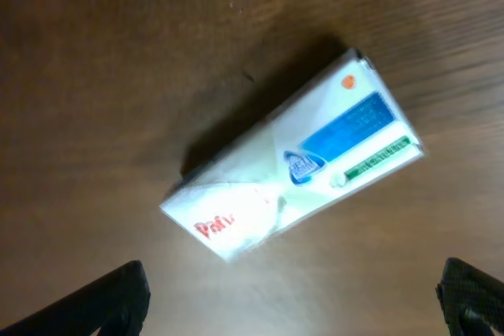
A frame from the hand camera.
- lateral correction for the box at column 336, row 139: right
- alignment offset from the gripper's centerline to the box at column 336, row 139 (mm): right: 16, up: 30
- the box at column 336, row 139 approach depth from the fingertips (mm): 43
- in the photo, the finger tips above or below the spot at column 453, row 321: above
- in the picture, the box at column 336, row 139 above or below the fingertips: above
